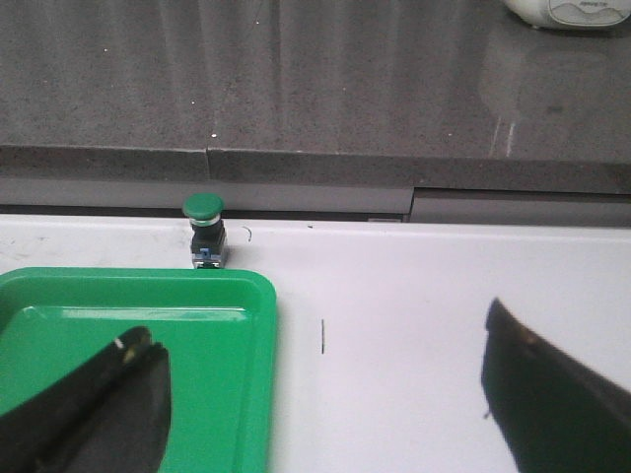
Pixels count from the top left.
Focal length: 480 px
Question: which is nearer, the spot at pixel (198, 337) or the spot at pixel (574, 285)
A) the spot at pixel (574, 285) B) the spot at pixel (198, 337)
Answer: B

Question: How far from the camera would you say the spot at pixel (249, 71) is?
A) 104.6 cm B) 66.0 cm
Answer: B

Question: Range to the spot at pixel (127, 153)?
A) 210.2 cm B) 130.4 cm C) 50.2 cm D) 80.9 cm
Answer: C

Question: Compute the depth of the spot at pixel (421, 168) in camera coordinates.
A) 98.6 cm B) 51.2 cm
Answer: B

